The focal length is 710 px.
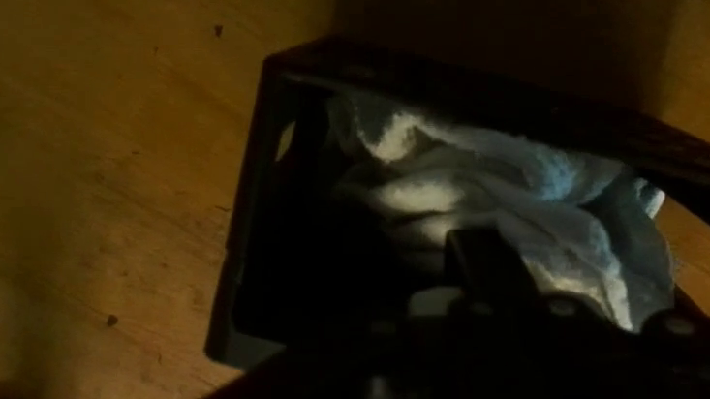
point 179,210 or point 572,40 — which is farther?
point 179,210

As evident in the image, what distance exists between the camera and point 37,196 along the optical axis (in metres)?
0.32

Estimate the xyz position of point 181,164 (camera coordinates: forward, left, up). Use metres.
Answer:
(0.309, 0.076, 0.016)

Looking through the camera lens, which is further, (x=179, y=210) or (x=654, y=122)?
(x=179, y=210)

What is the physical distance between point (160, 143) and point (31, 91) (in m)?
0.06

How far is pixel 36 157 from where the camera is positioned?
0.31 m

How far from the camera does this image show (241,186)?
0.18m

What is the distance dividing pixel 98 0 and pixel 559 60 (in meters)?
0.19

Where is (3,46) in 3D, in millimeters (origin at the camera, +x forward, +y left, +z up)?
(301, 150, 65)

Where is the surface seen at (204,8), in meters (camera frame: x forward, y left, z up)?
(0.289, 0.062, 0.079)

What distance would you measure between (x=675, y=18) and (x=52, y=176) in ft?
0.88

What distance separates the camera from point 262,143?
172 millimetres

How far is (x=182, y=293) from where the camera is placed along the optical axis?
0.33 meters

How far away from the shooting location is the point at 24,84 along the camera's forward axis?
0.30 m

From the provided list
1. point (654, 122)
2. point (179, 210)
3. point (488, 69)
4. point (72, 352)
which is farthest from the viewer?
point (72, 352)

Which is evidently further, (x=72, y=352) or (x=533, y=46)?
(x=72, y=352)

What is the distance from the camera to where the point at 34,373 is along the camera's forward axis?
1.130ft

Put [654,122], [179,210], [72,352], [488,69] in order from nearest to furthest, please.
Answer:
[654,122], [488,69], [179,210], [72,352]

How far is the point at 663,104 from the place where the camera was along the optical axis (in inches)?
11.17

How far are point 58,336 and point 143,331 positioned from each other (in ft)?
0.14

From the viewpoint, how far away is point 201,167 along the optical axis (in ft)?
1.01

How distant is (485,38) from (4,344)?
26.4 cm

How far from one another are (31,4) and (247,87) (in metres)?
0.10
